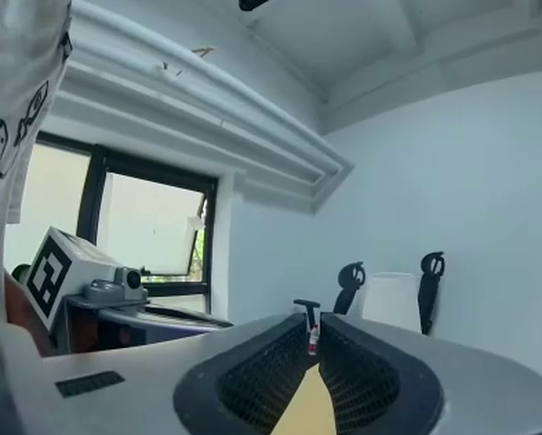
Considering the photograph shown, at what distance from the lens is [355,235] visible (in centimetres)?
174.3

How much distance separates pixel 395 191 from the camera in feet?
4.940

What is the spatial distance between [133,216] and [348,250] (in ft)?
5.841

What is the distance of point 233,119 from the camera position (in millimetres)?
1279

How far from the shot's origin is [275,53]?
1.839 m

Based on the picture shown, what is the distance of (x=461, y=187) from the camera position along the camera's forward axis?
1.104 metres

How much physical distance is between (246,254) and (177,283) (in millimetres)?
554

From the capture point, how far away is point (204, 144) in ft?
4.777

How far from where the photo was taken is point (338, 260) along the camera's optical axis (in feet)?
6.042

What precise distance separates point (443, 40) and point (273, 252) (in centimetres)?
269.7

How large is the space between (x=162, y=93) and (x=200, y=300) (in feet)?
4.780

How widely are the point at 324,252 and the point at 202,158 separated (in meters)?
1.371

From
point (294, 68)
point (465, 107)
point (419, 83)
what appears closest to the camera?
point (465, 107)

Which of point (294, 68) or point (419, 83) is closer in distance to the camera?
point (419, 83)

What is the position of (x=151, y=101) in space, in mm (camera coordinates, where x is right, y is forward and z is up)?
(-778, 1159, 712)

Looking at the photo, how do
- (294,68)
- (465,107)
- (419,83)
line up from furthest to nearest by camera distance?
(294,68) > (419,83) > (465,107)

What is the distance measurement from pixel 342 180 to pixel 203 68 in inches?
59.56

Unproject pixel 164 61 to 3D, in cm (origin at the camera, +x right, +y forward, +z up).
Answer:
(-55.4, 85.8, 75.5)

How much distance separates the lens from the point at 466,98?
107.0 cm

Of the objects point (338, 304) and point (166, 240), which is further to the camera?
point (166, 240)

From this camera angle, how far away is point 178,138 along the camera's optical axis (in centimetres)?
133.7

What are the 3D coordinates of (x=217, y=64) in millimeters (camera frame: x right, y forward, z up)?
(-475, 1465, 1222)

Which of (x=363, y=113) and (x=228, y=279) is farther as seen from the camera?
(x=363, y=113)
